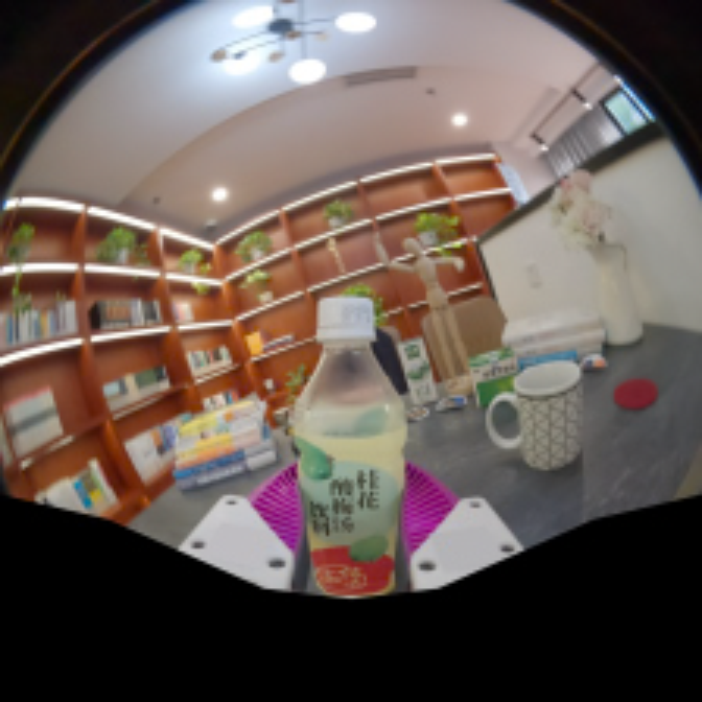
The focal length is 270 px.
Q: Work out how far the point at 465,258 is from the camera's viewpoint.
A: Approx. 2.332 m.
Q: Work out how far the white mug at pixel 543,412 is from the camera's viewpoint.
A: Approx. 0.206 m.
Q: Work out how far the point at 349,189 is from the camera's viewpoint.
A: Approx. 2.364 m.
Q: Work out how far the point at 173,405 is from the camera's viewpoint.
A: Approx. 1.894 m.
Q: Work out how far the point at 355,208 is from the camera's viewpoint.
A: Approx. 2.425 m.
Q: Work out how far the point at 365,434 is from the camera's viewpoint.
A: Approx. 0.100 m.
